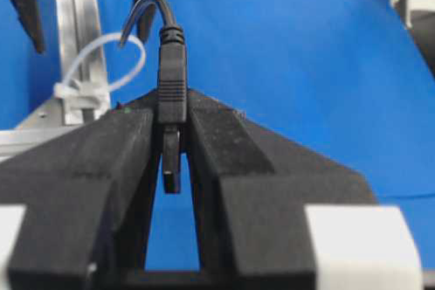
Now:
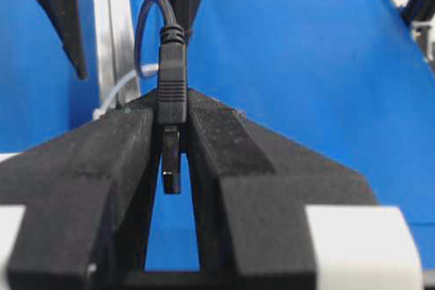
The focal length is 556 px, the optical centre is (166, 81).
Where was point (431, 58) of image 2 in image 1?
[409, 26]
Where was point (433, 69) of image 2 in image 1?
[412, 37]
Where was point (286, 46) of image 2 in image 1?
[260, 14]
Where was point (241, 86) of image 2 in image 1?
[213, 57]
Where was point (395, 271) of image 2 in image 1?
on the gripper
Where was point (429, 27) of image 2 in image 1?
out of view
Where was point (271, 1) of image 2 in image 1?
out of view
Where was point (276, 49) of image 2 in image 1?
[250, 17]
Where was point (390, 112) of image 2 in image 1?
[369, 82]
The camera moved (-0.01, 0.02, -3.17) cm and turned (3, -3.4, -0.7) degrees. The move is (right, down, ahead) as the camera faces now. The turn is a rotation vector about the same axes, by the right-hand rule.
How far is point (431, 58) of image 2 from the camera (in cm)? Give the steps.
Match in image 1: (409, 26)
Lens distortion: small
Corrected for the turn = (409, 26) rotated by (-3, 3.4, 0.7) degrees = (449, 57)
Disparity in x = 449 − 431 = 18 px
Pixels from centre = 449 − 166 = 283 px
Depth = (focal length × move right − pixels from centre × move ahead) ÷ disparity = (556 × (-0.01) − 283 × (-3.17)) ÷ 18 = (-5.56 − (-897.11)) ÷ 18 = 891.55 ÷ 18 = 49.5 cm
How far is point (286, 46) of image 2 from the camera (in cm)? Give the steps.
Match in image 1: (260, 14)
Lens distortion: small
Corrected for the turn = (260, 14) rotated by (-3, 3.4, 0.7) degrees = (294, 44)
Disparity in x = 294 − 286 = 8 px, too small to triangulate
Estimated depth ≈ 48.6 cm
